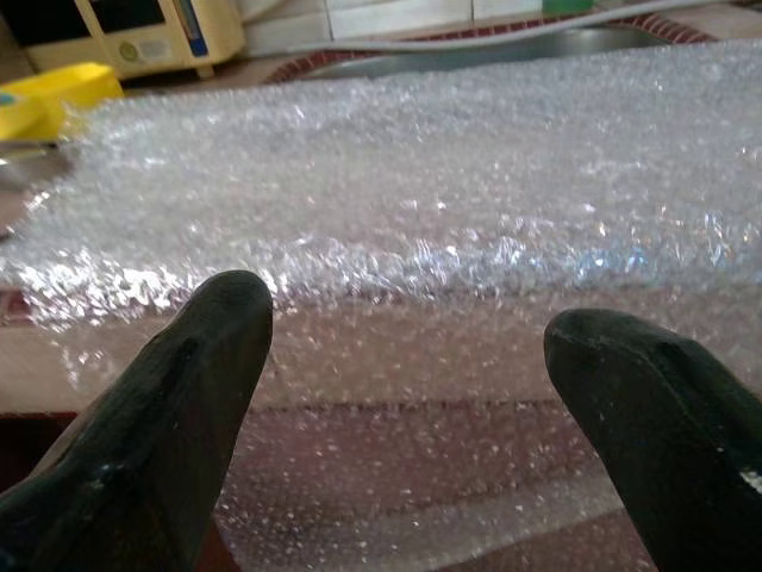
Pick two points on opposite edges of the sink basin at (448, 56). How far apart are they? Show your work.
Physical size ≈ 38.2 cm
Opposite edges: (306, 73), (647, 34)
Size in pixels = √((647 − 306)² + (73 − 34)²) = 343 px
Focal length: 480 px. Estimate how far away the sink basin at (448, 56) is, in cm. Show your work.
Depth = focal length × physical size ÷ size in pixels = 480 × 38.2 ÷ 343 = 53.5 cm
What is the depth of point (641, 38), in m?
0.497
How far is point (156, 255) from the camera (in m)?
0.205
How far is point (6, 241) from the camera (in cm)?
24.4
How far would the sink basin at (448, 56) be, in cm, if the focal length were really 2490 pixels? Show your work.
Depth = focal length × physical size ÷ size in pixels = 2490 × 38.2 ÷ 343 = 277.3 cm
